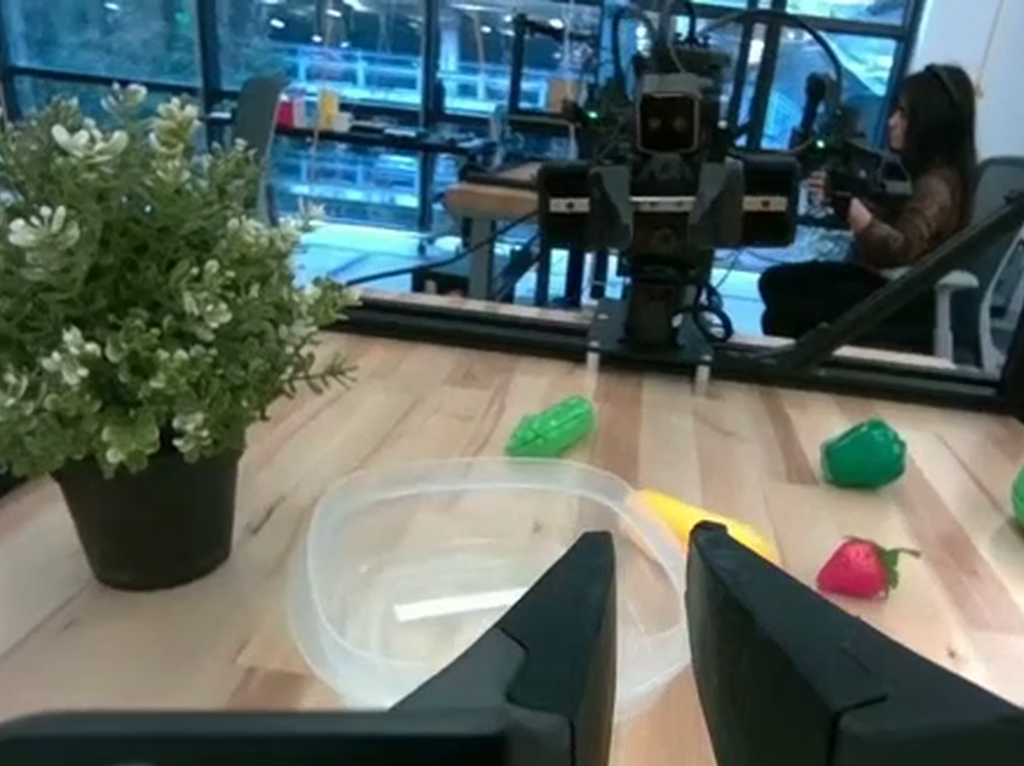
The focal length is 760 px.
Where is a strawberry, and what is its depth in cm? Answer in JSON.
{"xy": [861, 570], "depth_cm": 42.2}
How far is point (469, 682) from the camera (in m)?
0.064
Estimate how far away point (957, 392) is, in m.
0.744
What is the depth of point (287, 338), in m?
0.340
